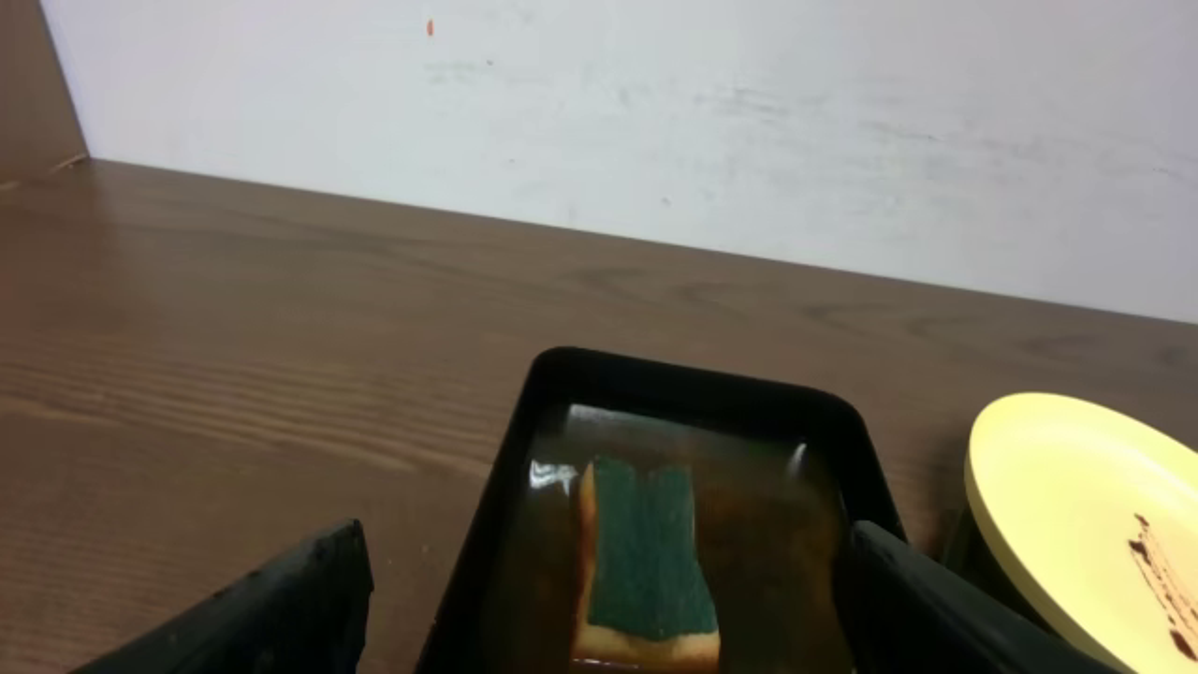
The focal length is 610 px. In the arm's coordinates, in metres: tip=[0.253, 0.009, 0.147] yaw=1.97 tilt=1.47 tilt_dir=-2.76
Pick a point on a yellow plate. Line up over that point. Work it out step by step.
Yellow plate: pixel (1071, 468)
Where the gripper would land: below the image
Offset right in the image ≈ 0.288 m
Offset up in the image ≈ 0.190 m
Image right, in the arm's axes = (cos(yaw), sin(yaw)) = (cos(1.97), sin(1.97)) = (-0.389, 0.921)
Image up, in the arm's axes = (-sin(yaw), cos(yaw)) = (-0.921, -0.389)
Move = offset right × image right + offset up × image up = 0.288 × (-0.389, 0.921) + 0.190 × (-0.921, -0.389) = (-0.287, 0.191) m
Goal = tip + move = (0.253, 0.009) + (-0.287, 0.191) = (-0.034, 0.200) m
Distance to move = √((-0.287)² + 0.191²) = 0.345 m
Lined up before the move (within 0.02 m)? 0.345 ≥ 0.02, so no
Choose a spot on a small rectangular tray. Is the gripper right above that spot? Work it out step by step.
Small rectangular tray: pixel (768, 439)
Where the gripper would land: below the image
Offset right in the image ≈ 0.121 m
Offset up in the image ≈ 0.215 m
Image right, in the arm's axes = (cos(yaw), sin(yaw)) = (cos(1.97), sin(1.97)) = (-0.389, 0.921)
Image up, in the arm's axes = (-sin(yaw), cos(yaw)) = (-0.921, -0.389)
Move = offset right × image right + offset up × image up = 0.121 × (-0.389, 0.921) + 0.215 × (-0.921, -0.389) = (-0.245, 0.028) m
Goal = tip + move = (0.253, 0.009) + (-0.245, 0.028) = (0.008, 0.037) m
Distance to move = √((-0.245)² + 0.028²) = 0.247 m
Lined up (within 0.02 m)? 0.247 ≥ 0.02, so no
